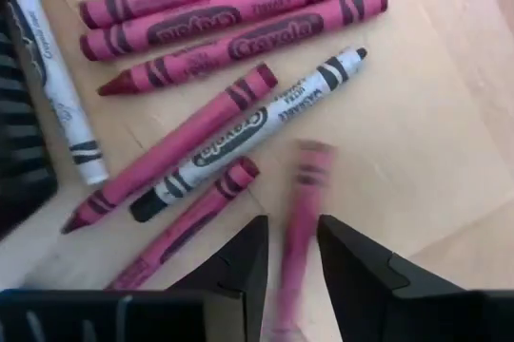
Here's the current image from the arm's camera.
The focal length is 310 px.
Vertical offset of the magenta crayon @ (252, 86) w.r.t. gripper axis, end-effector frame.
(A) up: 2 inches
(B) down: 2 inches
(A)
Are my fingertips within 2 inches of the pink crayon @ (242, 172)?
(A) No
(B) Yes
(B)
